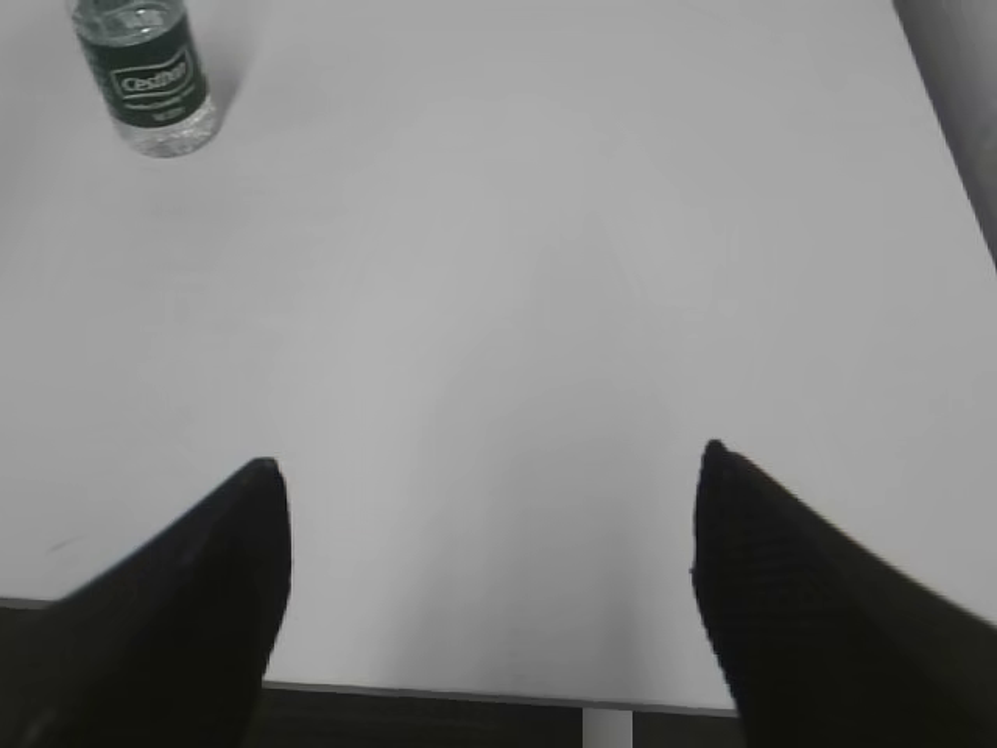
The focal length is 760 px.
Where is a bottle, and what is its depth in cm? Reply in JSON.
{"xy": [136, 42], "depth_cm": 39.4}
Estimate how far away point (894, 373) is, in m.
0.403
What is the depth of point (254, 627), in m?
0.104
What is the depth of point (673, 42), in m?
0.556
